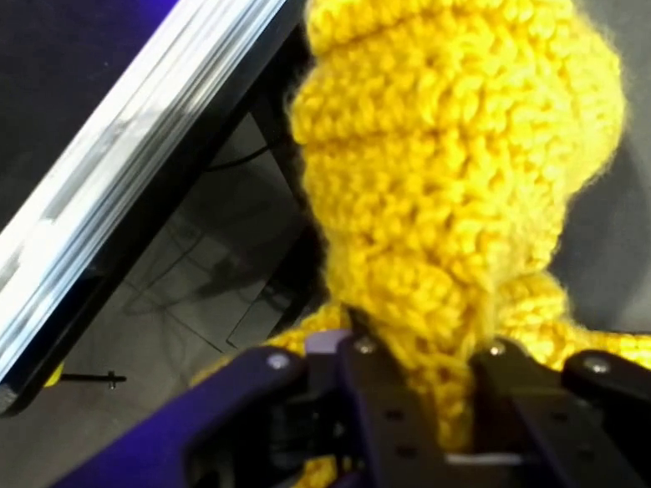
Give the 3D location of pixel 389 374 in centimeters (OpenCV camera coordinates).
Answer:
(1.2, 2.5, 11.6)

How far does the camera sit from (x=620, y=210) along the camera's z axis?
25.1cm

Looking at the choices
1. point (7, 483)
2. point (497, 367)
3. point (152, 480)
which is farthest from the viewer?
point (7, 483)

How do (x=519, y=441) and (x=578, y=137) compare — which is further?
(x=578, y=137)

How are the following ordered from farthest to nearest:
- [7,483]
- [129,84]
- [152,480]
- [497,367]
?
[7,483], [129,84], [497,367], [152,480]

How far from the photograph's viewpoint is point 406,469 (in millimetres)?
83

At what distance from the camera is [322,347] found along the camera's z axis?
13.3cm

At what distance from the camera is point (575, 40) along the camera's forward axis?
0.455ft

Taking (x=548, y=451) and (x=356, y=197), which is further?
(x=356, y=197)

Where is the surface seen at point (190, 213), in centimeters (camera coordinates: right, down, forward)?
(-28.3, -6.4, 126.6)

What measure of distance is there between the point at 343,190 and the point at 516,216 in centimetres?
3.6

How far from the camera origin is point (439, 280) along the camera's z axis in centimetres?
12.4

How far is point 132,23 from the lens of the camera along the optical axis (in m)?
0.276

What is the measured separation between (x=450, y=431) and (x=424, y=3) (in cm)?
8.9

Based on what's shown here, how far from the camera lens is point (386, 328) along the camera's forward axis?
0.418ft

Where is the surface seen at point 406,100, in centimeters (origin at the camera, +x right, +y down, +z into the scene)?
(1.7, -3.0, 12.9)

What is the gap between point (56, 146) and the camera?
10.52 inches

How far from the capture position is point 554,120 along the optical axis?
0.133 m

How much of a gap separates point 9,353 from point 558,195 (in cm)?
21.0

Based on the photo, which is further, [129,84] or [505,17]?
[129,84]

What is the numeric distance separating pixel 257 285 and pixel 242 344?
12.0 cm

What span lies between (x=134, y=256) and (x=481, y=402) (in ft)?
0.652

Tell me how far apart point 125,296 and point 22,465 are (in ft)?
1.306
